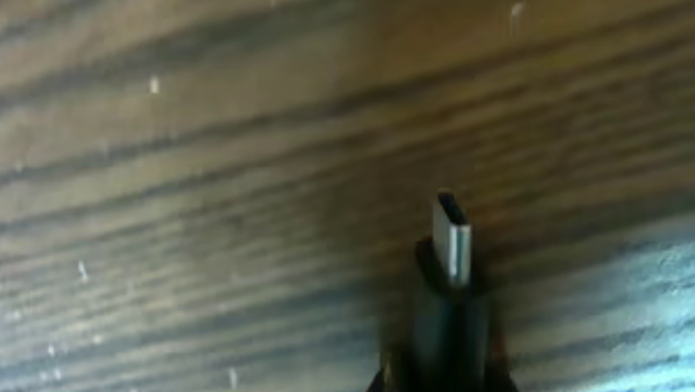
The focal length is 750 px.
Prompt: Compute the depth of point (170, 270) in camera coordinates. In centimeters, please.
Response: Approximately 10.0cm

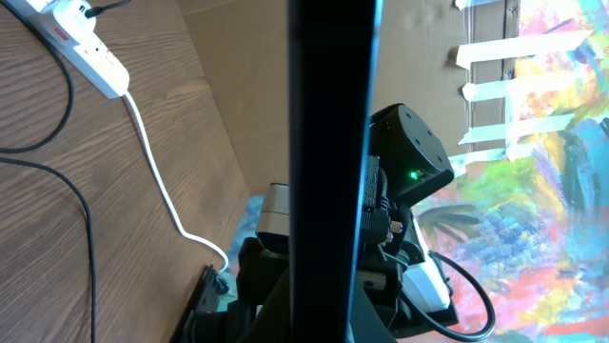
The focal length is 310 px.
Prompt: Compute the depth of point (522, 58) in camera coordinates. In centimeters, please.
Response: Approximately 85.2cm

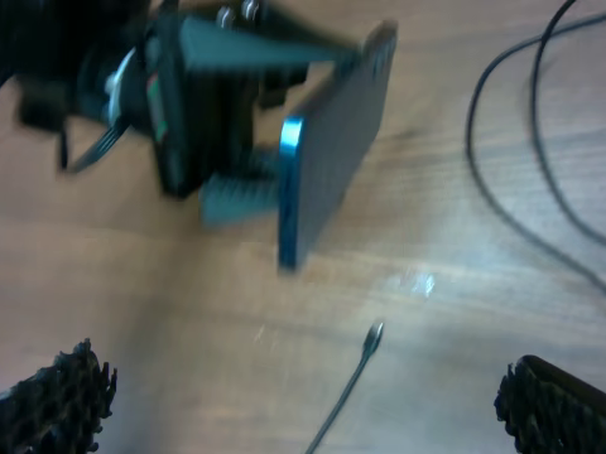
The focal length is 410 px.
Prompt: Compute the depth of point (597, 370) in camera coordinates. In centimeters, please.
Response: Approximately 29.3cm

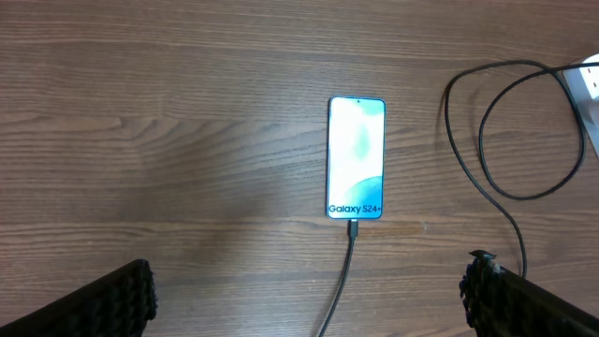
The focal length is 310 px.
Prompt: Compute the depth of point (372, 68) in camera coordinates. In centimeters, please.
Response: Approximately 40.6cm

